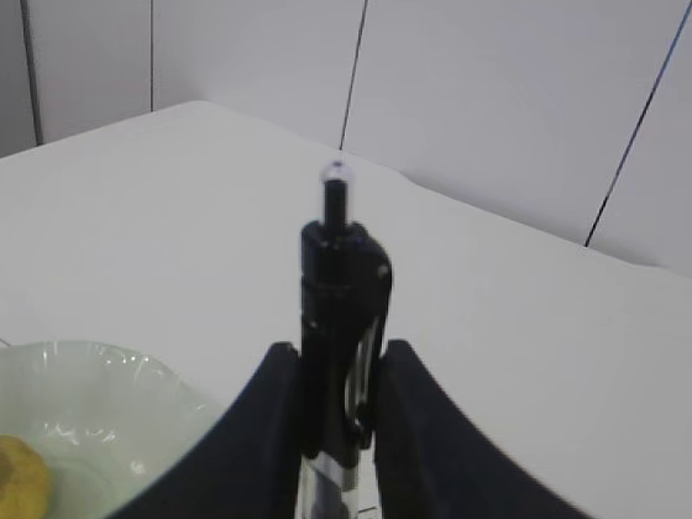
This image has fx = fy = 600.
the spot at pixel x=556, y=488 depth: 48.5cm
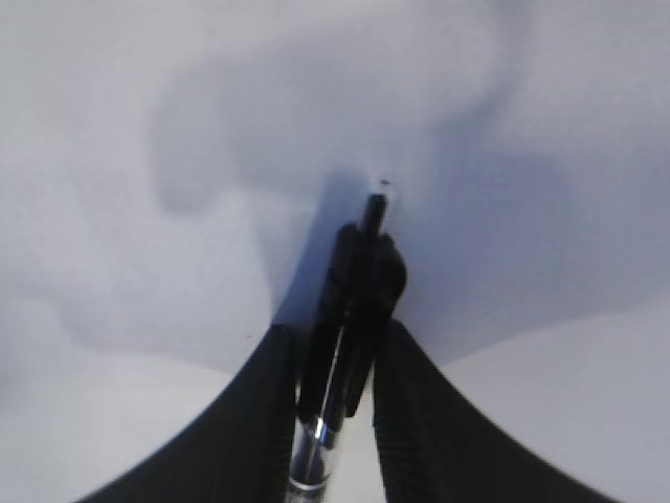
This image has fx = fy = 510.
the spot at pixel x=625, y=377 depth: 12.2cm
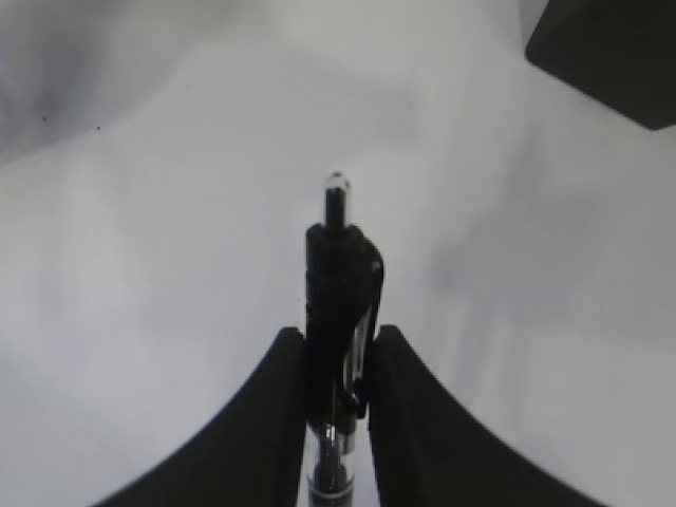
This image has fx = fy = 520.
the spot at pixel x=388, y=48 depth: 23.4cm
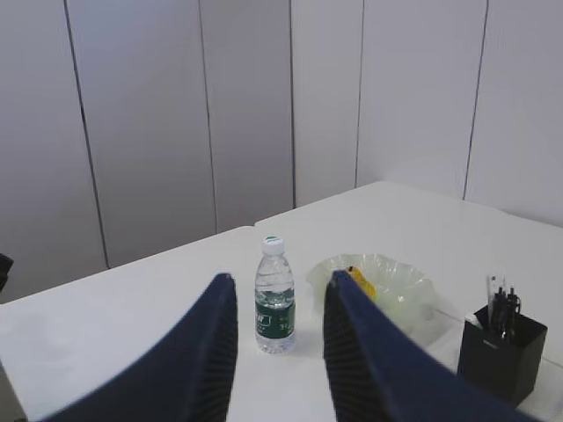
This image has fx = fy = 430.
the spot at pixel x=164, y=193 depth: 155.1cm
